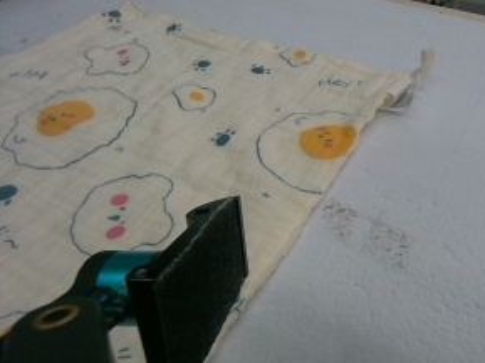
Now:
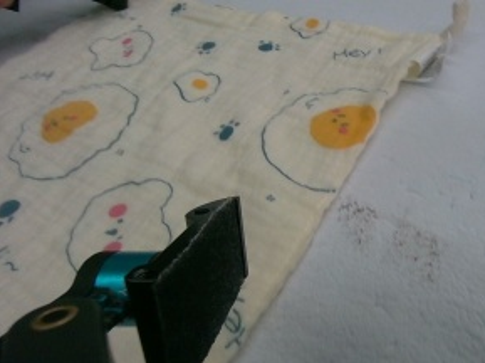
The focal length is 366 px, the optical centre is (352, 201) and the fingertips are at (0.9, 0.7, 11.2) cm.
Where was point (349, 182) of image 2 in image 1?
[333, 187]
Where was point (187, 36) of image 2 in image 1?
[182, 53]
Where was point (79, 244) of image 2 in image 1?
[82, 227]
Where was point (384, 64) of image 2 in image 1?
[363, 94]
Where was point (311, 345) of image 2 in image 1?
[300, 315]
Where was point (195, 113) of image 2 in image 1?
[193, 120]
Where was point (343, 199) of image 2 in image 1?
[327, 200]
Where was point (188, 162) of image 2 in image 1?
[188, 161]
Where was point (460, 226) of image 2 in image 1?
[425, 226]
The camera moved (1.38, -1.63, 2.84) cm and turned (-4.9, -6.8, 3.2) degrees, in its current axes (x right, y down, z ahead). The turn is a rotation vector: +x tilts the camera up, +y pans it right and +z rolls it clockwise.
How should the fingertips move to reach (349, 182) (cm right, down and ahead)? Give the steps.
Same point in image 1: (333, 187)
Lens distortion: small
With the camera's turn undone = (333, 187) rotated by (4.9, 6.8, -3.2) degrees = (375, 155)
Shift in y = 155 - 182 = -27 px
Pixels from centre = 155 - 201 = -46 px
Depth = (focal length × move down - pixels from centre × move ahead) / shift = (366 × (-1.63) - (-46) × 2.84) / (-27) = (-596.58 - (-130.64)) / (-27) = -465.94 / (-27) = 17.3 cm
Right of the camera = (x - centre x) × depth / focal length = (349 - 352) × 17.3 / 366 = -0.1 cm
Down from the camera = (y - centre y) × depth / focal length = (182 - 201) × 17.3 / 366 = -0.9 cm
Offset = (right, down, depth) - fingertips = (-0.1, -0.9, 17.3) - (0.9, 0.7, 11.2) = (-1.0, -1.6, 6.1) cm
Between the fingers? no
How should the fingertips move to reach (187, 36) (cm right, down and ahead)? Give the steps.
Same point in image 1: (182, 53)
Lens distortion: small
With the camera's turn undone = (182, 53) rotated by (4.9, 6.8, -3.2) degrees = (218, 32)
Shift in x = 218 - 187 = 31 px
Pixels from centre = 218 - 352 = -134 px
Depth = (focal length × move right - pixels from centre × move ahead) / shift = (366 × 1.38 - (-134) × 2.84) / 31 = (505.08 - (-380.56)) / 31 = 885.64 / 31 = 28.6 cm
Right of the camera ≈ -13.0 cm
Down from the camera ≈ -13.0 cm
Offset = (right, down, depth) - fingertips = (-13.0, -13.0, 28.6) - (0.9, 0.7, 11.2) = (-13.9, -13.7, 17.4) cm
Between the fingers? no
